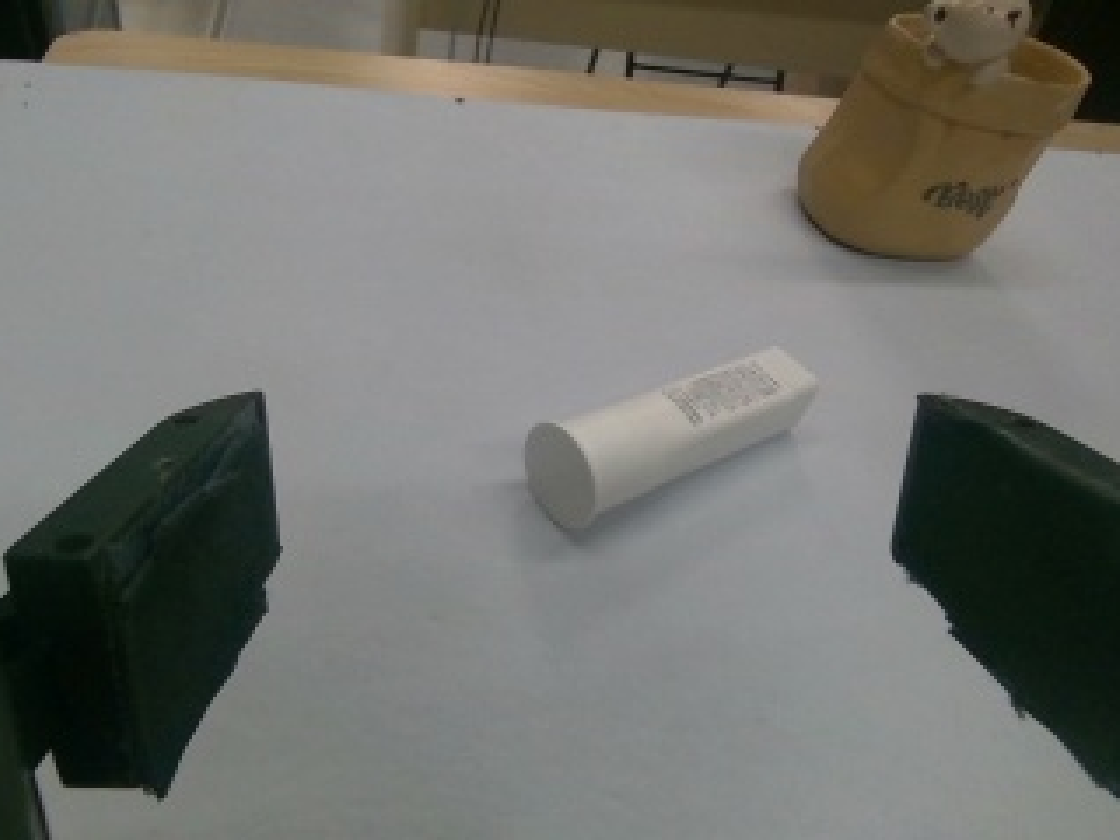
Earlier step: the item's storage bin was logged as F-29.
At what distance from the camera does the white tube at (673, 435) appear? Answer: 7.5 in
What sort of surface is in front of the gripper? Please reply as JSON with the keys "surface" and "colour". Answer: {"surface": "tabletop", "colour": "pale blue-grey"}
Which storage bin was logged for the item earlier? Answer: Bin F-29
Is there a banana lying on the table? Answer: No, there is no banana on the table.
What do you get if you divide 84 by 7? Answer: Dividing 84 by 7 gives 12.
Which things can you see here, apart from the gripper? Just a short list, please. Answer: A white tube-like object, a tan fabric pouch, a small plush toy
